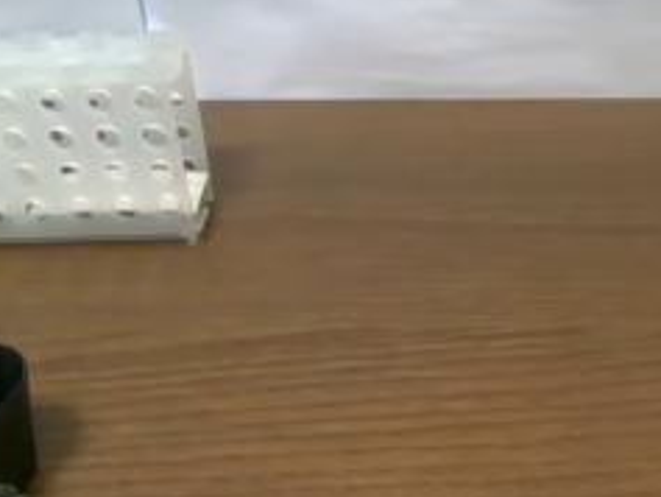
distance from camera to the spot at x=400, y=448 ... 34.6cm
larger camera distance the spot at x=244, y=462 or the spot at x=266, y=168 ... the spot at x=266, y=168
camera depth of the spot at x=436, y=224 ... 48.3cm
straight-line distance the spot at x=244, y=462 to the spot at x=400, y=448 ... 5.8cm
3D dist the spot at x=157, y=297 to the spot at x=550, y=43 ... 31.2cm
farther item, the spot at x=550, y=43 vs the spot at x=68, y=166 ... the spot at x=550, y=43
